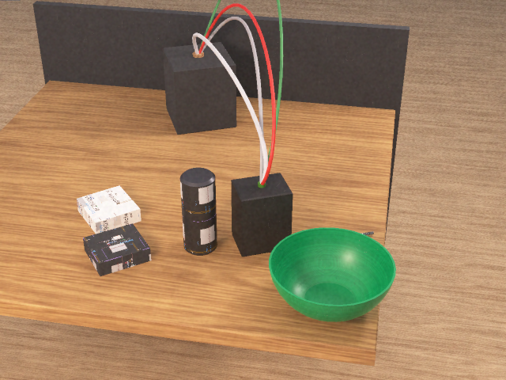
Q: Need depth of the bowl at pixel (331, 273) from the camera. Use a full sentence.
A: Seen from the camera, the bowl at pixel (331, 273) lies at a depth of 1.17 m.
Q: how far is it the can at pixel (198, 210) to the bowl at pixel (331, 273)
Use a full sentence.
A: The distance of the can at pixel (198, 210) from the bowl at pixel (331, 273) is about 0.22 m.
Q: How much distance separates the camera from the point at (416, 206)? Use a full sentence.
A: The camera is separated from the point at (416, 206) by 2.47 m.
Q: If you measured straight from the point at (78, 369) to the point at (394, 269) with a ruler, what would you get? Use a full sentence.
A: In the real scene, the point at (78, 369) and the point at (394, 269) are separated by 1.05 m, point to point.
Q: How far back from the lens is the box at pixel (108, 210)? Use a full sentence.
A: From the lens, the box at pixel (108, 210) is about 1.28 m away.
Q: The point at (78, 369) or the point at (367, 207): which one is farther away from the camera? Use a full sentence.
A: Out of the point at (78, 369) and the point at (367, 207), the one further from the camera is the point at (78, 369).
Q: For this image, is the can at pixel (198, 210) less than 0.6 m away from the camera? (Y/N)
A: N.
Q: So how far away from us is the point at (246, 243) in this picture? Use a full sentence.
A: The camera's distance to the point at (246, 243) comes out to 1.21 m.
